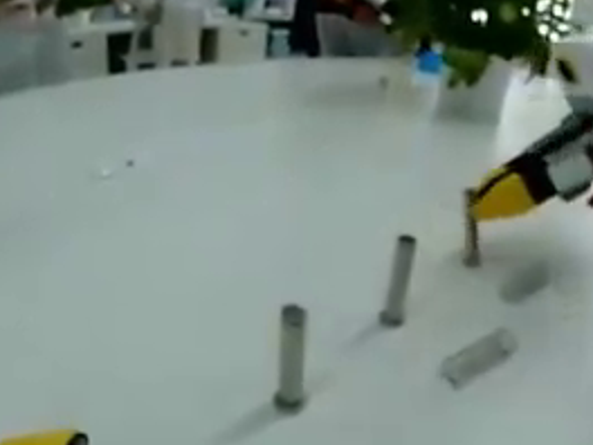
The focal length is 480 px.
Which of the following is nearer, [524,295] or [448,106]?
[524,295]

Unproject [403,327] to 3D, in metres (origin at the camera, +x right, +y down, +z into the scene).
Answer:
(0.065, 0.065, 0.284)

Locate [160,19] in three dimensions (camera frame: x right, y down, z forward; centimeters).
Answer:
(-84.7, -120.3, 259.7)

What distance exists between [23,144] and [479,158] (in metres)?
0.623

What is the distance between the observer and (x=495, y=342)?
0.269m

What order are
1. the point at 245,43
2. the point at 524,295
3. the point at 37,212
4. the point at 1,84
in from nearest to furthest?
the point at 524,295 → the point at 37,212 → the point at 1,84 → the point at 245,43

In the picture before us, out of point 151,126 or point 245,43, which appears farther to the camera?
point 245,43

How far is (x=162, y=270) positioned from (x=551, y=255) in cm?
32.0

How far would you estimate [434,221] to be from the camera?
0.420 metres

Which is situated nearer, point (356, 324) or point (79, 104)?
point (356, 324)

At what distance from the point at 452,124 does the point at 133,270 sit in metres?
0.615

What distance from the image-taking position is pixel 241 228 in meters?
0.391

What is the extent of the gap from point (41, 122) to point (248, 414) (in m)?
0.635

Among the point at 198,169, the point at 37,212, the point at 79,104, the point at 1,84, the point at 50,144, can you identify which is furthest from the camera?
the point at 1,84

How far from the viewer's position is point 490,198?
1.072 ft

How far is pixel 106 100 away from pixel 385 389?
2.466 feet

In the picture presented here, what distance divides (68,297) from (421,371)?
0.227 meters

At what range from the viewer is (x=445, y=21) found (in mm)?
811

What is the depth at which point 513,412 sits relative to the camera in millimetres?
217

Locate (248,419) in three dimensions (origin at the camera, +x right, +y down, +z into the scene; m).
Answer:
(-0.025, 0.094, 0.215)

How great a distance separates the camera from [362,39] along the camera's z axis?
1457 mm

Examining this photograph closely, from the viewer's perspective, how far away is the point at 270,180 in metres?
0.488

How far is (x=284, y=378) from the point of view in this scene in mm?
217
